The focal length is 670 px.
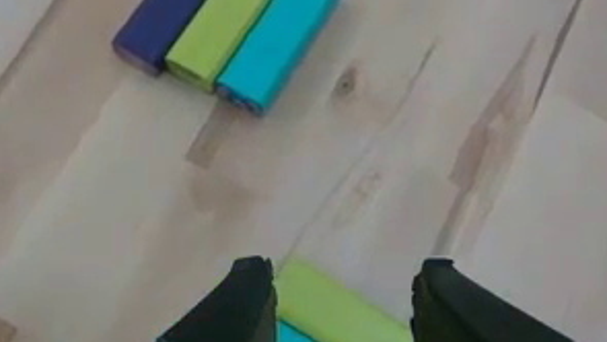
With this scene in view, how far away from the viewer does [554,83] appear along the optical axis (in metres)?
0.320

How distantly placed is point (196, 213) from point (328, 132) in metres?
0.070

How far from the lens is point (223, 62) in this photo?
29.7 centimetres

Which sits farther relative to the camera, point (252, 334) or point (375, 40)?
point (375, 40)

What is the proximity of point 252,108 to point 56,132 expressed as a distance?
3.48 inches

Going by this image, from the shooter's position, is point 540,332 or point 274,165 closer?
point 540,332

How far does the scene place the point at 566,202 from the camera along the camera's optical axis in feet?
0.990

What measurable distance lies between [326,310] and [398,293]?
36mm

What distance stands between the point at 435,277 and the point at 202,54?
0.222 m

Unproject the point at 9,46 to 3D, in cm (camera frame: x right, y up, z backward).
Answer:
(-13.8, 5.8, -30.7)

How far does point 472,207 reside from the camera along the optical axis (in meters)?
0.299

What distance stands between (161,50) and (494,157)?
15.8 cm

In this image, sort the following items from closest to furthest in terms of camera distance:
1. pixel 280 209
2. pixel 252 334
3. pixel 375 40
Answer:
pixel 252 334, pixel 280 209, pixel 375 40

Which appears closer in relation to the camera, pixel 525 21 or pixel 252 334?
pixel 252 334

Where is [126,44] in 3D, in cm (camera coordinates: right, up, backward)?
(-8.0, 5.7, -29.6)

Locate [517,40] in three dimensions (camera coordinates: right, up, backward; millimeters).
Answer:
(104, 63, -326)

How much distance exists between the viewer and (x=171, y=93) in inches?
12.01

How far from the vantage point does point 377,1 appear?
12.89 inches

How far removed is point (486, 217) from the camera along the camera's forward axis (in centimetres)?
29.7

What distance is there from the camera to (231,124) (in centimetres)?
30.2

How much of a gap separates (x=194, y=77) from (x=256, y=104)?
31 mm

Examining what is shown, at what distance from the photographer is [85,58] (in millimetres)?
307

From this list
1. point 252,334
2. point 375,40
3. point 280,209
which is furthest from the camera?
point 375,40
